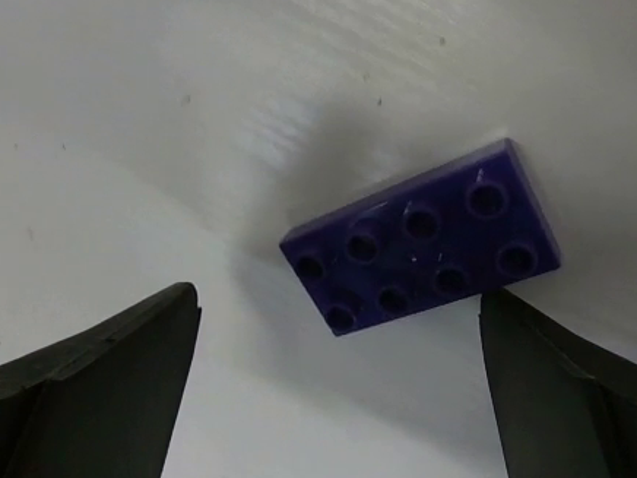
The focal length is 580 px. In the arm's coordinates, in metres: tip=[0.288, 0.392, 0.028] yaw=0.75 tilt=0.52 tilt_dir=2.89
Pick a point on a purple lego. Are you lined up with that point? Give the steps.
Purple lego: pixel (455, 233)
Spot straight below the gripper: (336, 299)
Gap right in the picture ≈ 0.028 m
Gap up in the picture ≈ 0.023 m
Picture right, in the arm's axes = (cos(yaw), sin(yaw)) = (cos(0.75), sin(0.75)) = (0.732, 0.682)
Picture up, in the arm's axes = (-sin(yaw), cos(yaw)) = (-0.682, 0.732)
Move = gap right * picture right + gap up * picture up = 0.028 * (0.732, 0.682) + 0.023 * (-0.682, 0.732) = (0.005, 0.036) m
Target = tip + move = (0.288, 0.392) + (0.005, 0.036) = (0.293, 0.428) m
Length of the move = sqrt(0.005^2 + 0.036^2) = 0.036 m
Lined up (within 0.02 m)? 0.036 >= 0.02, so no
